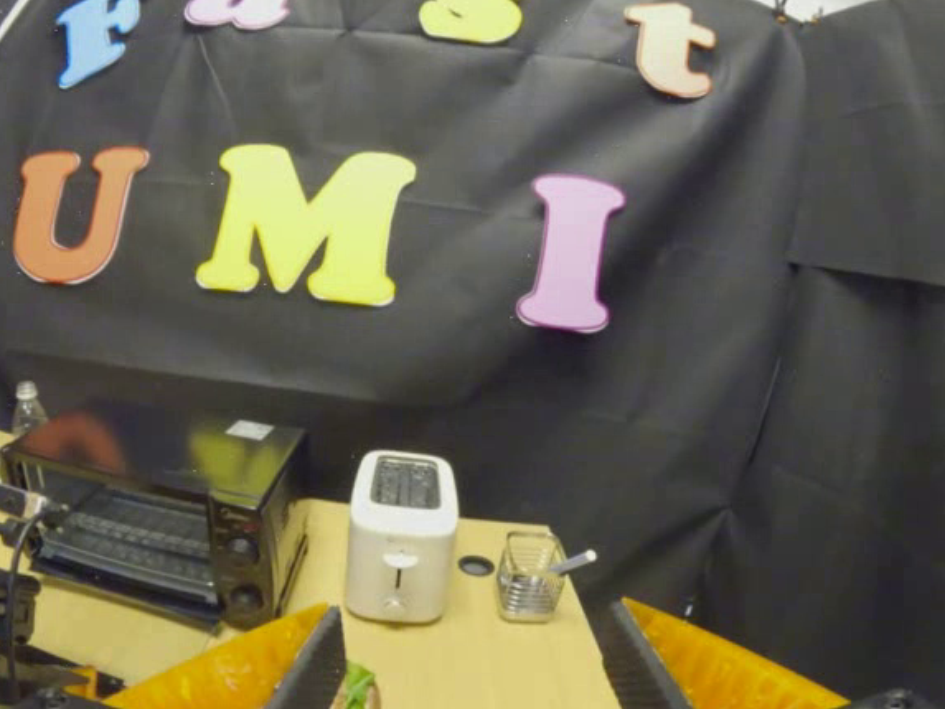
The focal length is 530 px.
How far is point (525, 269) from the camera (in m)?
0.85
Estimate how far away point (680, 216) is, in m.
0.84
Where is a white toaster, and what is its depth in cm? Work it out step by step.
Pixel: (399, 549)
Edges: (350, 532), (452, 541)
Apparent span = √((452 - 350)² + (541 - 532)²) = 102 px
Actual span ≈ 11.3 cm
Distance = focal length · actual span / apparent span = 530 · 11.3 / 102 = 58.7 cm
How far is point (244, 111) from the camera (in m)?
0.75
